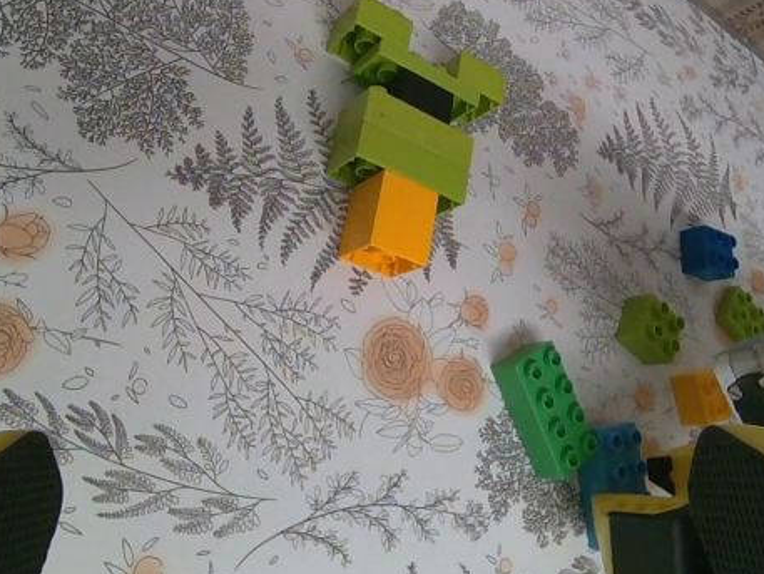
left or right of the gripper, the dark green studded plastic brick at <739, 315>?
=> right
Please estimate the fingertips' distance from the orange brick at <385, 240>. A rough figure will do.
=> 0.20m
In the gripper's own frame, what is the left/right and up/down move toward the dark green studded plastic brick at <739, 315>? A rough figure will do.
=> right 0.26m, down 0.19m
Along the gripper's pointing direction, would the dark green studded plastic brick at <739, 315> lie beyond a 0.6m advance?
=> nope
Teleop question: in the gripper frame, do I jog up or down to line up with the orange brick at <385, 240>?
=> down
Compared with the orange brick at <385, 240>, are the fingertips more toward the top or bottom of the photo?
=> bottom
